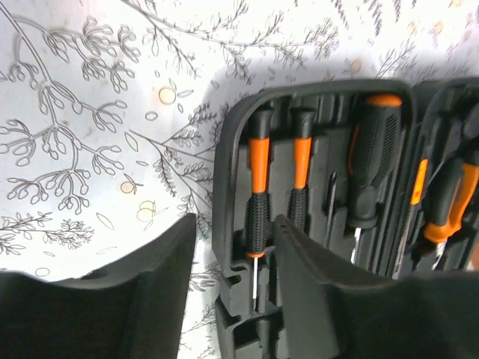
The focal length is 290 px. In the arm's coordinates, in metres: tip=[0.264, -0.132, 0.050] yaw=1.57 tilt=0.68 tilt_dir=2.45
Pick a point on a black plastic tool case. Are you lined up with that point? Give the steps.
Black plastic tool case: at (251, 334)
Going straight down, the gripper lands at: (223, 210)
Error right in the picture: about 0.024 m
Error up in the picture: about -0.114 m
Picture right, in the arm's axes = (cos(yaw), sin(yaw)) = (cos(1.57), sin(1.57)) = (0.001, 1.000)
Picture up, in the arm's axes = (-sin(yaw), cos(yaw)) = (-1.000, 0.001)
Move = error right * picture right + error up * picture up = 0.024 * (0.001, 1.000) + (-0.114) * (-1.000, 0.001) = (0.114, 0.024) m
Target = tip + move = (0.264, -0.132) + (0.114, 0.024) = (0.378, -0.108) m
Distance to move = sqrt(0.114^2 + 0.024^2) = 0.116 m
Lined up (within 0.02 m)? 0.116 >= 0.02, so no
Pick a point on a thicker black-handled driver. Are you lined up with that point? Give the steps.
Thicker black-handled driver: at (376, 134)
Going straight down, the gripper lands at: (223, 210)
Error right in the picture: about 0.106 m
Error up in the picture: about 0.034 m
Picture right, in the arm's axes = (cos(yaw), sin(yaw)) = (cos(1.57), sin(1.57)) = (0.001, 1.000)
Picture up, in the arm's axes = (-sin(yaw), cos(yaw)) = (-1.000, 0.001)
Move = error right * picture right + error up * picture up = 0.106 * (0.001, 1.000) + 0.034 * (-1.000, 0.001) = (-0.034, 0.106) m
Target = tip + move = (0.264, -0.132) + (-0.034, 0.106) = (0.230, -0.026) m
Distance to move = sqrt((-0.034)^2 + 0.106^2) = 0.111 m
Lined up (within 0.02 m)? 0.111 >= 0.02, so no
